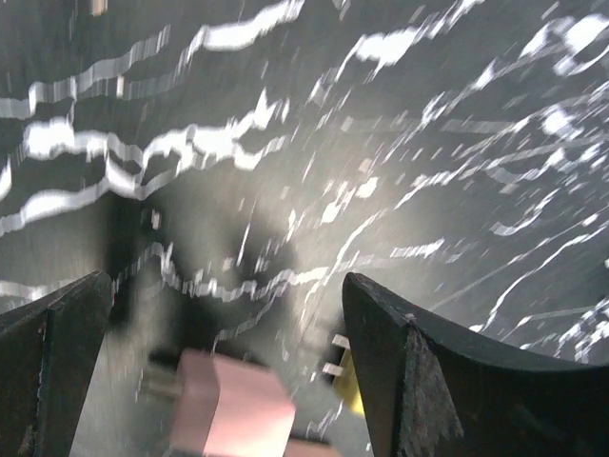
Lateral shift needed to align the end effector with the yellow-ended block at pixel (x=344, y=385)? Close to 5.4 cm right.
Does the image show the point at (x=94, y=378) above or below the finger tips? In the image, the point at (x=94, y=378) is below the finger tips.
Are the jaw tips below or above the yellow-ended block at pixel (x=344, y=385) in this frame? In the frame, the jaw tips are above the yellow-ended block at pixel (x=344, y=385).
